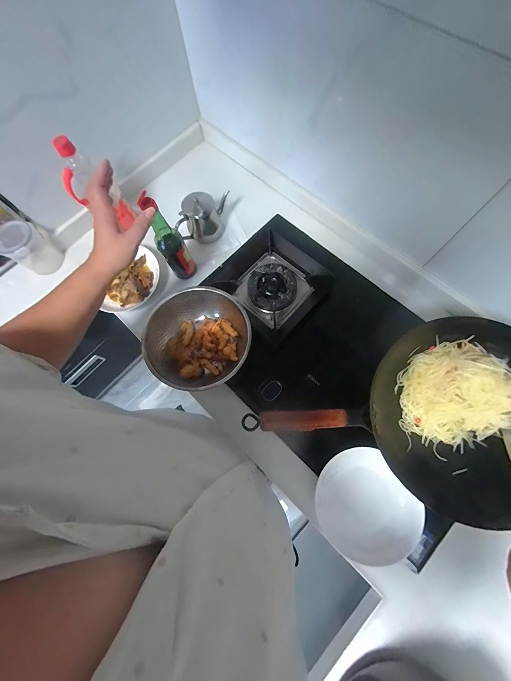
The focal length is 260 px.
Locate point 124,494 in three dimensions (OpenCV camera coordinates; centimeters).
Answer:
(-10.7, 12.6, 21.6)

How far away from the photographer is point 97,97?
26.87 inches

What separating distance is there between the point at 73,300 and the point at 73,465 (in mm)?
290

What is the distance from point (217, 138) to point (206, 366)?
76.8 centimetres

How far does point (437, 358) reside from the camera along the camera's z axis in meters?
0.513

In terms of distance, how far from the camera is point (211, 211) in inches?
26.59

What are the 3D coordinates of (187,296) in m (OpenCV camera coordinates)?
(-0.164, -0.107, 0.641)

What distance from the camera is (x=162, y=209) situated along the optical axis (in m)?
0.930

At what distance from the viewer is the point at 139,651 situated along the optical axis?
15.2 cm

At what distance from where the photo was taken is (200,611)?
0.191m

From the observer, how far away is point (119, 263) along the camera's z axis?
1.373 ft

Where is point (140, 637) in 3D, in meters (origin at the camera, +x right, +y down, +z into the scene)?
(-0.068, 0.177, 0.157)

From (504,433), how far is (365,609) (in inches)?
16.98

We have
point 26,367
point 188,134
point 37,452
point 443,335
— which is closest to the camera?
point 37,452

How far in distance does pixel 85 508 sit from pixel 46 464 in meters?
0.043

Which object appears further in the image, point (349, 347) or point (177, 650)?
point (349, 347)

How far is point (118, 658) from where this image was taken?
0.146m

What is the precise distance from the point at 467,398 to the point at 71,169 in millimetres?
911

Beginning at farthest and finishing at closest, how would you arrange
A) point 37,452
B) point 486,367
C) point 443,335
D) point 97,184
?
1. point 443,335
2. point 486,367
3. point 97,184
4. point 37,452

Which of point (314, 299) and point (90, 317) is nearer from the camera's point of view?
point (90, 317)

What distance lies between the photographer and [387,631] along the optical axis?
0.496 m

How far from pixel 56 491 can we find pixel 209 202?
0.684 m

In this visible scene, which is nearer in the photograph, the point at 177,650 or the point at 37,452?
the point at 177,650
